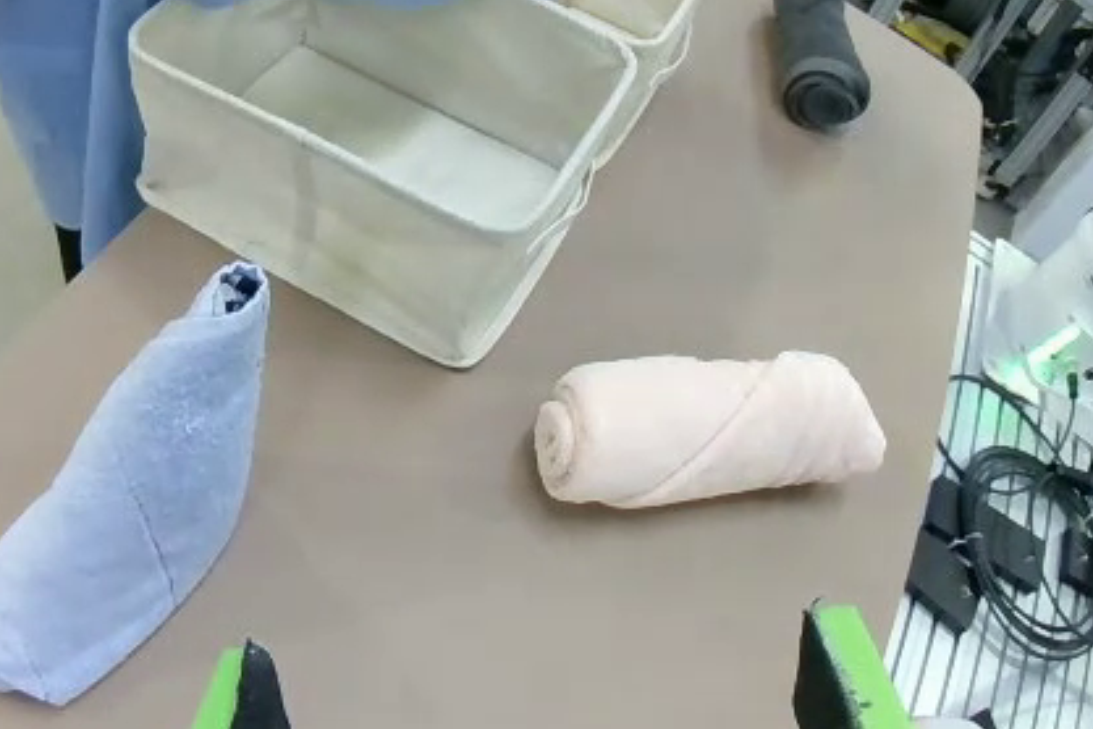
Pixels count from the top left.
| the pale pink roll at [706, 431] aperture needed | 0.086 metres |
| nearer to lens (the pale pink roll at [706, 431] / the lavender-blue cone at [132, 499]) | The lavender-blue cone |
